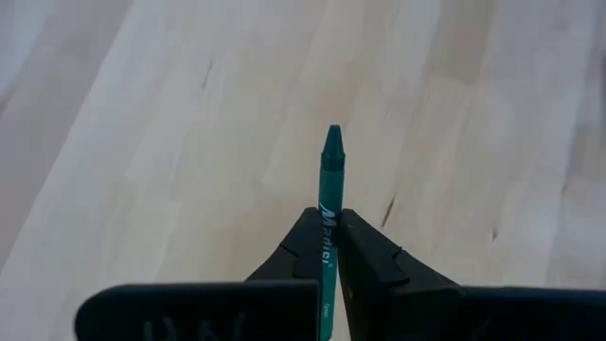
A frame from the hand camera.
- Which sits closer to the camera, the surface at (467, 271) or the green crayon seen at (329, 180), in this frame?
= green crayon seen at (329, 180)
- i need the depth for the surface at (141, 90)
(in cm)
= 22.8
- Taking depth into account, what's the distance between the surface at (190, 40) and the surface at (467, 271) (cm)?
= 28.0
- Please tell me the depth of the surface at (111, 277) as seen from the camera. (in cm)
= 20.8
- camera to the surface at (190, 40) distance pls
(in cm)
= 23.7
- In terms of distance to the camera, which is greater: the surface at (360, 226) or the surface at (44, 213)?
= surface at (44, 213)
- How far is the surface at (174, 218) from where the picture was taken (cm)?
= 21.8
